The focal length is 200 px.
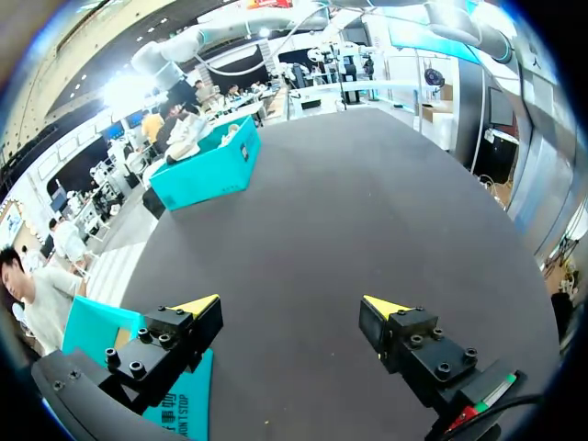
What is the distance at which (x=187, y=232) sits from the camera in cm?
45.1

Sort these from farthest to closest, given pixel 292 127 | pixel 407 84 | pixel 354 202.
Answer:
1. pixel 407 84
2. pixel 292 127
3. pixel 354 202

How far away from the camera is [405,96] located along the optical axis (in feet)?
9.674

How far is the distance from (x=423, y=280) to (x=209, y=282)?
0.359m

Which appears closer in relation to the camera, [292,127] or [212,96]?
[292,127]

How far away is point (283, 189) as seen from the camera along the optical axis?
477 mm

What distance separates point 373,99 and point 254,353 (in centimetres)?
570.6

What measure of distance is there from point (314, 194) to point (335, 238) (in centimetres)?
14.0

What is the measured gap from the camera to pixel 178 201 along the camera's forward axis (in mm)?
540

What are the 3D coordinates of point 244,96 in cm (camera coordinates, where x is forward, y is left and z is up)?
(372.1, 110.0, 302.1)

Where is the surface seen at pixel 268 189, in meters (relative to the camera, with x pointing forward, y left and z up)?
(0.493, 0.060, 0.092)

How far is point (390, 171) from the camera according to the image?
0.433 m

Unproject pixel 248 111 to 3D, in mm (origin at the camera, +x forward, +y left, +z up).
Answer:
(1912, 496, 1299)

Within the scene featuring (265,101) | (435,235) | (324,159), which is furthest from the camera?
(265,101)

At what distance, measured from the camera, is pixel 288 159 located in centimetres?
59.4

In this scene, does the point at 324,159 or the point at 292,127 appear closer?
the point at 324,159

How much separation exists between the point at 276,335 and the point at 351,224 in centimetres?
22.9

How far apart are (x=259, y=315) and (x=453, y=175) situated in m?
0.550

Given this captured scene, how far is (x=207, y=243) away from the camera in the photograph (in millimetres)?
406

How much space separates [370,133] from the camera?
62.3 cm

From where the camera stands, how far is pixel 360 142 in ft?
1.901

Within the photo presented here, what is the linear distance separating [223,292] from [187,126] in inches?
20.25

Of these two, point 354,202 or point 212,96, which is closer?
point 354,202
